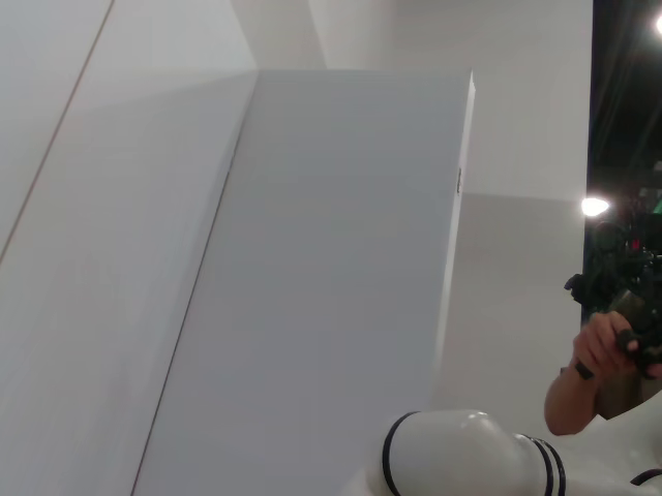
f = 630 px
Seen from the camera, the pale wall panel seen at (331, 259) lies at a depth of 96.1 centimeters.
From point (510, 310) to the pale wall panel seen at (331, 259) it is 117.7 centimeters.
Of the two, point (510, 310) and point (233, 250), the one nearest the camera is point (233, 250).
